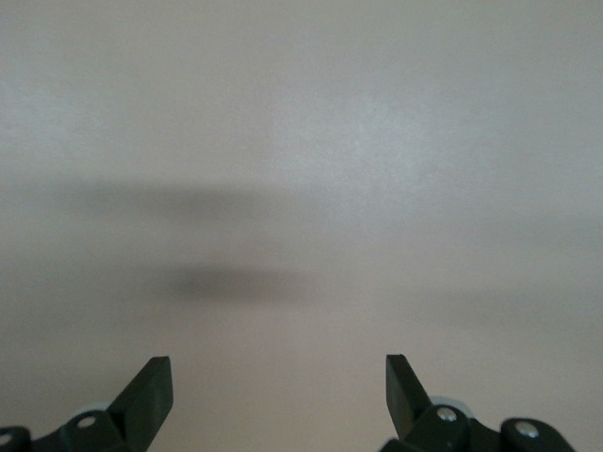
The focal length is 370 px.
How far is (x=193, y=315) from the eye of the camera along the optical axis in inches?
13.80

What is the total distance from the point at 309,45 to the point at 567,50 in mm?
230

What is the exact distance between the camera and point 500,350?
36.8 cm

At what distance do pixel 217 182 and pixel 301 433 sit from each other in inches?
10.63

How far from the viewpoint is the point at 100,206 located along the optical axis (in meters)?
0.33

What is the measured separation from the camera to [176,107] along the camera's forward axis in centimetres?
31.8

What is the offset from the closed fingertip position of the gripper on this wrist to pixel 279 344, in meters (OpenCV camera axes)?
(-0.013, 0.055, 0.195)

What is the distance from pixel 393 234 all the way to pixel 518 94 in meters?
0.17

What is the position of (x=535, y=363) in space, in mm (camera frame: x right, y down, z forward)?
(239, 141, 372)

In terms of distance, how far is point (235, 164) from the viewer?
1.074ft

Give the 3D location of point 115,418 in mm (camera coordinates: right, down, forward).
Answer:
(-58, 59, 112)

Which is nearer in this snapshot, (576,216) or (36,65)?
(36,65)

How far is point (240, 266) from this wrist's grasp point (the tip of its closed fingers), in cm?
18.8

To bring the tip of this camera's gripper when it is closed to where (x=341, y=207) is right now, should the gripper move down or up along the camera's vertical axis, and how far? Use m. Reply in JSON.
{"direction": "up", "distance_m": 0.078}

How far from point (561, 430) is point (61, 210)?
1.801ft

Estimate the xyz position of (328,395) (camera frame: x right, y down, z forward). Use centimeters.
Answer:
(2.5, 17.1, 36.9)

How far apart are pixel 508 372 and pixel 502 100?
0.886ft

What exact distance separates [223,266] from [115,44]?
21.4 centimetres

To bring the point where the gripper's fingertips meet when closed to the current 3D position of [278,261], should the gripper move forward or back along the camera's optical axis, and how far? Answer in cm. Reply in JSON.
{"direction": "forward", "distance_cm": 18.1}

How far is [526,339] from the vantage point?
36.7 cm

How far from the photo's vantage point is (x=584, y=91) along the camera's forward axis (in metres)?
0.33

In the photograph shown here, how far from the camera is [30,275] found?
338 millimetres

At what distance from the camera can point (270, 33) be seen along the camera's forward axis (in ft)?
1.02

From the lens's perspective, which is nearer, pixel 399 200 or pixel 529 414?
pixel 399 200

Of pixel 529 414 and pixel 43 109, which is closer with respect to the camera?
pixel 43 109
